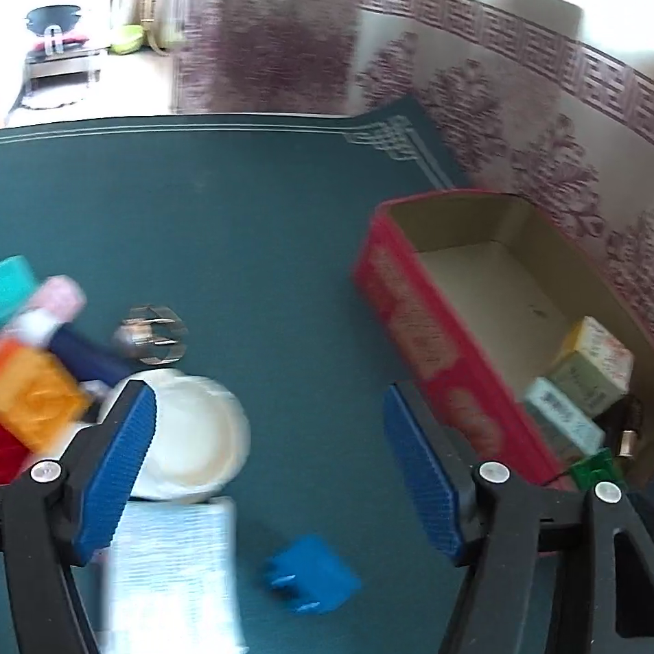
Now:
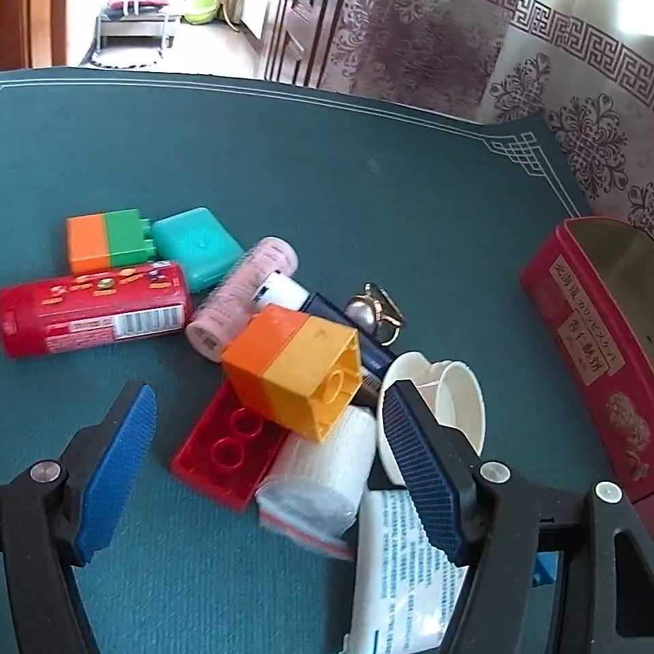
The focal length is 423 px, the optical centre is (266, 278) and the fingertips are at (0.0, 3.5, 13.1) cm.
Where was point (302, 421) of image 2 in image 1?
[23, 436]
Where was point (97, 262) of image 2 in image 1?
out of view
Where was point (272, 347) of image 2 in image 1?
out of view
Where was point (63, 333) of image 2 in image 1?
out of view
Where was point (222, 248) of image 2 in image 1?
[19, 291]
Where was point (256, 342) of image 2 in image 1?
out of view
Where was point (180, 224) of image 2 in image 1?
out of view
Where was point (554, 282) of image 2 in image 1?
[377, 273]
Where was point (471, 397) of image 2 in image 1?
[213, 412]
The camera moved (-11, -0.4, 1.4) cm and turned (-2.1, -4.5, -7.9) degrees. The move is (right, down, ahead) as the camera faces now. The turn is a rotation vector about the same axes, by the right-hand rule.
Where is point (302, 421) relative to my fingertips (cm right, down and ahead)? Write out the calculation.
In image 1: (23, 436)
Lens distortion: too large to triangulate
Depth by eye: about 14.0 cm
Right of the camera: about 1.2 cm
Down from the camera: about 4.9 cm
From the fingertips = (right, down, depth) - fingertips = (1.2, 4.9, 14.0) - (0.0, 3.5, 13.1) = (1.2, 1.4, 0.9) cm
Would the fingertips close on that exact spot? maybe
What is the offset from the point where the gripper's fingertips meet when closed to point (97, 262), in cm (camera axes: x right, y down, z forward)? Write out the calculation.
In image 1: out of view, so can't triangulate
Depth by eye: about 19.1 cm
Right of the camera: about -8.1 cm
Down from the camera: about -0.8 cm
From the fingertips = (right, down, depth) - fingertips = (-8.1, -0.8, 19.1) - (0.0, 3.5, 13.1) = (-8.1, -4.3, 6.0) cm
Would the fingertips close on that exact spot? no
